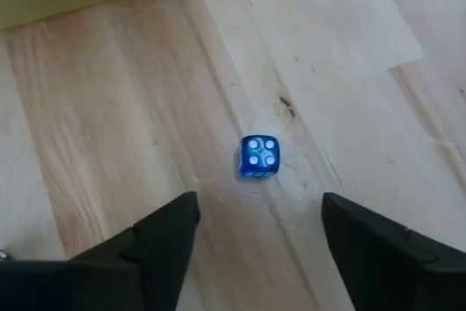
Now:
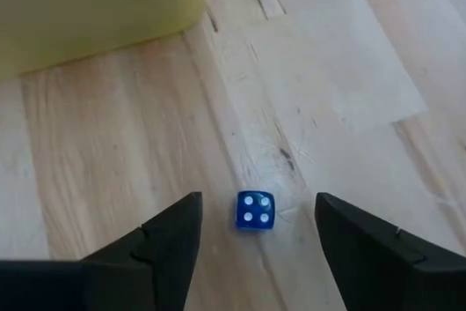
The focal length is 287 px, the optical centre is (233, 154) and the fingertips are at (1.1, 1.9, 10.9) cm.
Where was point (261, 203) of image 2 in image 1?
[266, 146]
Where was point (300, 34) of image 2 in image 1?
out of view
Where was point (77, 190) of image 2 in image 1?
[76, 147]
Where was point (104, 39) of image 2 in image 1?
out of view
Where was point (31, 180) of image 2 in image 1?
[26, 139]
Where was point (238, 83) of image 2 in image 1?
[235, 34]
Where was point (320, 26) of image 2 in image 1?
out of view
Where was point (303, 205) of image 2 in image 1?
[306, 151]
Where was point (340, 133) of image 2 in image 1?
[339, 80]
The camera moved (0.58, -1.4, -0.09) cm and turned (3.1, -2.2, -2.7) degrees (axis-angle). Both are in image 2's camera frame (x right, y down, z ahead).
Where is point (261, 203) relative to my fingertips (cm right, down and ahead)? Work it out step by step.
In image 1: (266, 146)
Lens distortion: small
Without the rotation = (266, 146) rotated by (-3.1, 2.2, 2.7) degrees = (277, 163)
Parallax in y = 163 − 203 = -40 px
Pixels from centre = 163 − 154 = 9 px
Depth = (focal length × move down − pixels from centre × move ahead) / parallax = (287 × (-1.4) − 9 × (-0.09)) / (-40) = (-401.8 − (-0.81)) / (-40) = -400.99 / (-40) = 10.0 cm
Right of the camera = (x − centre x) × depth / focal length = (261 − 233) × 10.0 / 287 = 1.0 cm
Down from the camera = (y − centre y) × depth / focal length = (203 − 154) × 10.0 / 287 = 1.7 cm
Offset = (right, down, depth) − fingertips = (1.0, 1.7, 10.0) − (1.1, 1.9, 10.9) = (-0.1, -0.2, -0.9) cm
If I closed now, would that point be between the fingertips? yes
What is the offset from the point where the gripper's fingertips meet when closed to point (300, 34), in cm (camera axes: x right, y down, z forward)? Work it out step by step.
In image 1: out of view, so can't triangulate
Estimated depth ≈ 14.2 cm
Right of the camera = (x − centre x) × depth / focal length = (300 − 233) × 14.2 / 287 = 3.3 cm
Down from the camera = (y − centre y) × depth / focal length = (34 − 154) × 14.2 / 287 = -5.9 cm
Offset = (right, down, depth) − fingertips = (3.3, -5.9, 14.2) − (1.1, 1.9, 10.9) = (2.2, -7.8, 3.3) cm
If I closed now, would that point be between the fingertips? no
